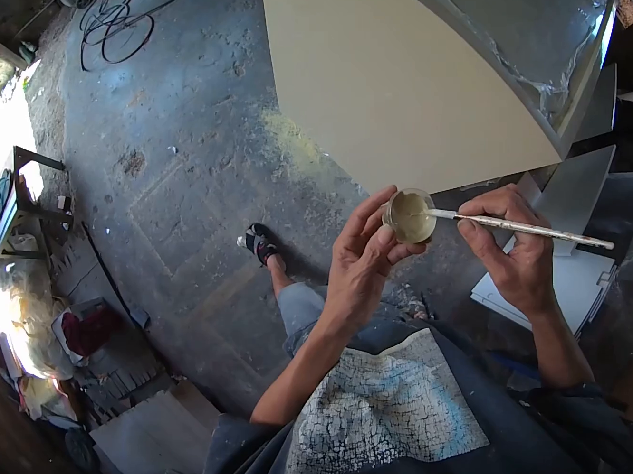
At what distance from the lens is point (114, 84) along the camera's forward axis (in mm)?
1280

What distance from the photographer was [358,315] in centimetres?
31.1

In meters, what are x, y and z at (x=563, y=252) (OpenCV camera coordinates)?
(1.021, 0.073, 0.886)

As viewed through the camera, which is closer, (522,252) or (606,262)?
(522,252)

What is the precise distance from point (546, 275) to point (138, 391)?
194.5 cm

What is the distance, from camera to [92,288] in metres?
1.30

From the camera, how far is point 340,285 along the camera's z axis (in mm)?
296

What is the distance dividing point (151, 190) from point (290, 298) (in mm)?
1011

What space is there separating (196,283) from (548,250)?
138.3 centimetres

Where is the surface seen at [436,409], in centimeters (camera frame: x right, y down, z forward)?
(12.1, 18.4, 24.8)

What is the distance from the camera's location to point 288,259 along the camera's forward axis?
132.3 cm

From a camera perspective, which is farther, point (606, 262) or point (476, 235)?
point (606, 262)

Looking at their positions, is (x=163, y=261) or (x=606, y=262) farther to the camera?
(x=163, y=261)

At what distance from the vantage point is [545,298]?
0.664 feet

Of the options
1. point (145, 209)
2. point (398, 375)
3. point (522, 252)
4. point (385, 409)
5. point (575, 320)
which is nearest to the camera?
point (522, 252)

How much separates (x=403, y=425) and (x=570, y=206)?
1.39 m

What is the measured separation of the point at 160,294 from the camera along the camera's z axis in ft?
4.33

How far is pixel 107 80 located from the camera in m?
1.29

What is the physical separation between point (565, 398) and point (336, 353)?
0.972 feet

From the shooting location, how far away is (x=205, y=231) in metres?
1.31

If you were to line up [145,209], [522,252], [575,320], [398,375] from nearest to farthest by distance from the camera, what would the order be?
[522,252]
[398,375]
[575,320]
[145,209]

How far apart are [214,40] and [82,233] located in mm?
1345

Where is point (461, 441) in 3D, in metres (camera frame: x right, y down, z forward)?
(0.124, 0.185, 0.188)
